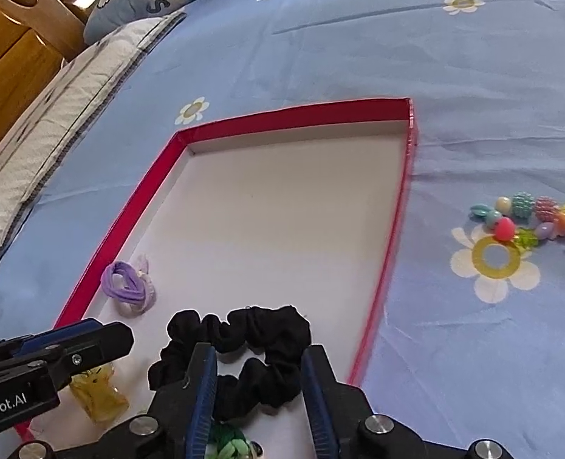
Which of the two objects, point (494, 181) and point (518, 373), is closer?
point (518, 373)

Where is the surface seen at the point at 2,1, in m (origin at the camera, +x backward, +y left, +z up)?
(-0.681, 0.758, 0.671)

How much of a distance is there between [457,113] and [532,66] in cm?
8.9

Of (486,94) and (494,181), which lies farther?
(486,94)

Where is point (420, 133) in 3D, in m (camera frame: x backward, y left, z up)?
(-0.236, -0.093, 0.066)

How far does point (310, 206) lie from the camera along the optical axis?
0.238 meters

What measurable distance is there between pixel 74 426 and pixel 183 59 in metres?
0.512

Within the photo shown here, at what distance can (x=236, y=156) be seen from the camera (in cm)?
30.5

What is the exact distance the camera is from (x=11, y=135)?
64.8 cm

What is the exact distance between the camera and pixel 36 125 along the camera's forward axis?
1.761ft

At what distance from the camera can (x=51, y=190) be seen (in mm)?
474

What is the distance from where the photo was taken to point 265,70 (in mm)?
378

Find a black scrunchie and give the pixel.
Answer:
(239, 358)

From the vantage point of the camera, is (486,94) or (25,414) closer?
(25,414)

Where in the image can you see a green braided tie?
[226, 452]

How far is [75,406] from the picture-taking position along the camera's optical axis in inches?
8.22

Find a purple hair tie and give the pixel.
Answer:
[126,288]

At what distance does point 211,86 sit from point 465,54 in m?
0.279

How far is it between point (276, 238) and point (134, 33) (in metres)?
0.655

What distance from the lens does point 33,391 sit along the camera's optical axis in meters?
0.103
